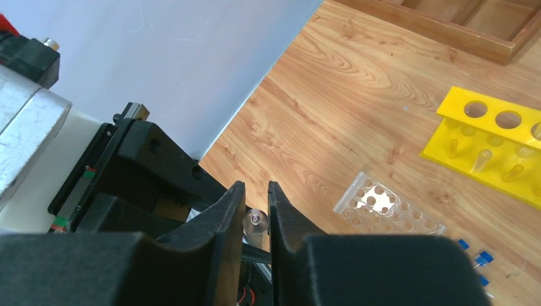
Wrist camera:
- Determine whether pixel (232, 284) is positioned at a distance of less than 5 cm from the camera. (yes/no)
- no
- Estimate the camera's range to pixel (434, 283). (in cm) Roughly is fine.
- The camera is 3 cm from pixel (434, 283).
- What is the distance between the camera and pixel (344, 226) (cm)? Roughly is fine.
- 44 cm from the camera.
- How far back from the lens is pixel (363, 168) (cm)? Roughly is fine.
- 45 cm from the camera.
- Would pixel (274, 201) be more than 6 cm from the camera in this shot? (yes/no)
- yes
